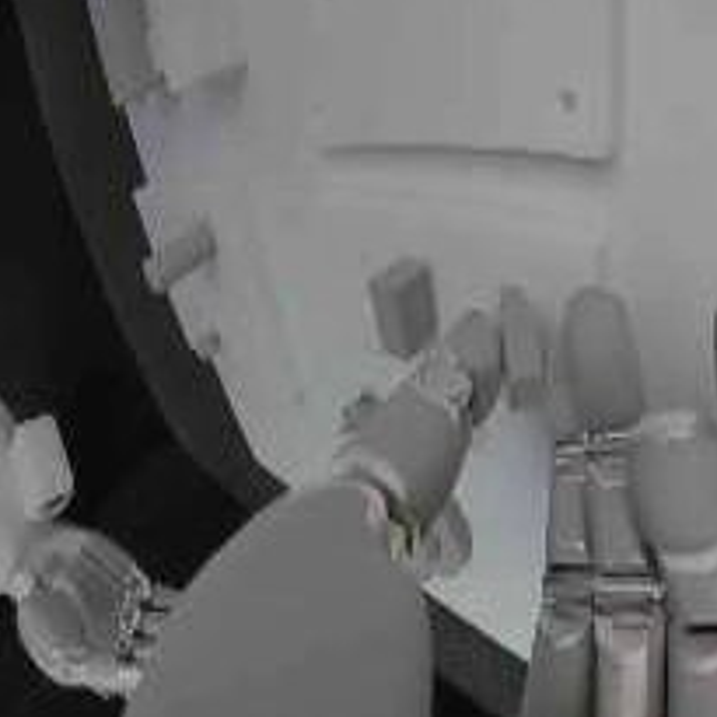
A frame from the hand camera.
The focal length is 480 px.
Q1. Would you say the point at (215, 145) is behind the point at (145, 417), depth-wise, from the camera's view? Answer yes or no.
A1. No.

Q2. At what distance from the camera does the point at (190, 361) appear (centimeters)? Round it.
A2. Around 49 centimeters.

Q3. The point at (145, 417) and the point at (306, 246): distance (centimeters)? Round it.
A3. Around 146 centimeters.

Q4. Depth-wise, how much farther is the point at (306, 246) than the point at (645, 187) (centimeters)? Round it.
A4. Around 12 centimeters.

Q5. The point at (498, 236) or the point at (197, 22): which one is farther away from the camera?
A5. The point at (197, 22).

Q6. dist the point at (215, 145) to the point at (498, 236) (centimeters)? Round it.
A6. Around 17 centimeters.

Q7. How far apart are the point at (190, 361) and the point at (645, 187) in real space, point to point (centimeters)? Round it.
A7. Around 45 centimeters.

